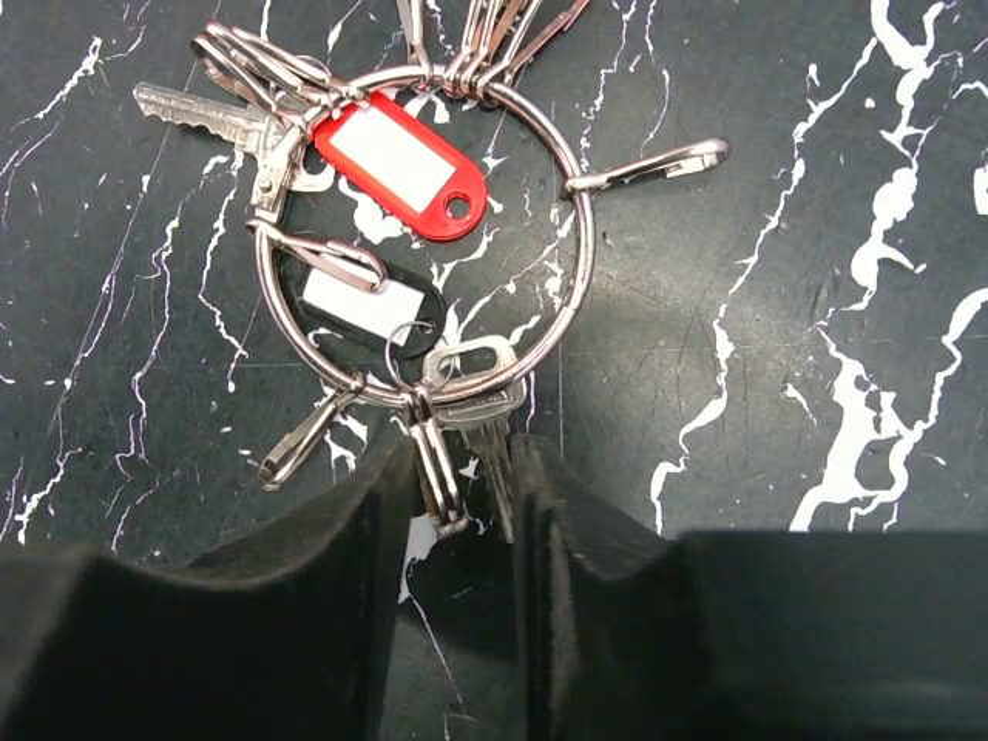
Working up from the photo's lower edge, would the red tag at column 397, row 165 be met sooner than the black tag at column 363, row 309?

no

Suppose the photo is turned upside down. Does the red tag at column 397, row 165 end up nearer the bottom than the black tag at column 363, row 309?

yes

